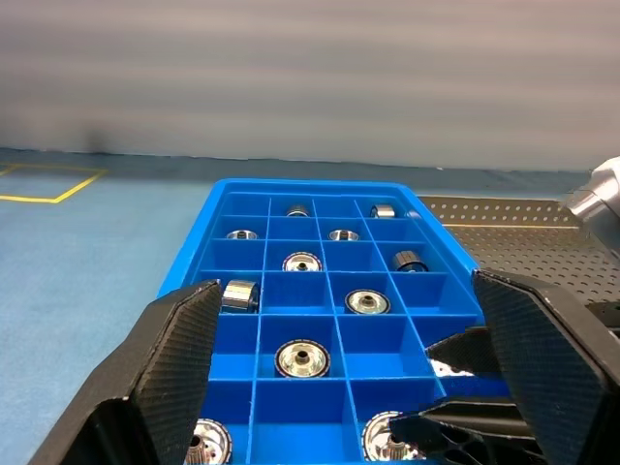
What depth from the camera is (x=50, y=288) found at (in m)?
0.32

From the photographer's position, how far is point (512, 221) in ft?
1.75

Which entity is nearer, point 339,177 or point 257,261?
point 257,261

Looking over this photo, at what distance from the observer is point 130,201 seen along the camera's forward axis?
0.49m

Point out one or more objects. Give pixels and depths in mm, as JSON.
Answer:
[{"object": "tray", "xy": [195, 263], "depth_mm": 279}]

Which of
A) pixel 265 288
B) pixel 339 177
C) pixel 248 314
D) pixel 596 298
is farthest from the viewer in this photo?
pixel 339 177

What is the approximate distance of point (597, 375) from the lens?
0.06 m

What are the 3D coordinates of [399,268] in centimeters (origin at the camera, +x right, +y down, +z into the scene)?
(7.7, 2.9, 33.0)

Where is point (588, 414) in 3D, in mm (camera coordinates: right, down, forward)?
(46, 29, 62)

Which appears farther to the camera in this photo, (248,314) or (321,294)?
(321,294)

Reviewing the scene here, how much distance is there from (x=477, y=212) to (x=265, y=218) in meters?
0.30

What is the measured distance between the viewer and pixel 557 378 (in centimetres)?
6.9

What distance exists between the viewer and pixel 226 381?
197mm

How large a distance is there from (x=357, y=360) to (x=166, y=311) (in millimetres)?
203

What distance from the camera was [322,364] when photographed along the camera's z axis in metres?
0.23

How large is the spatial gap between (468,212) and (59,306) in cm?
47.0

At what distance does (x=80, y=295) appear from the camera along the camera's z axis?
0.31m

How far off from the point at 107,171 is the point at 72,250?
251 millimetres
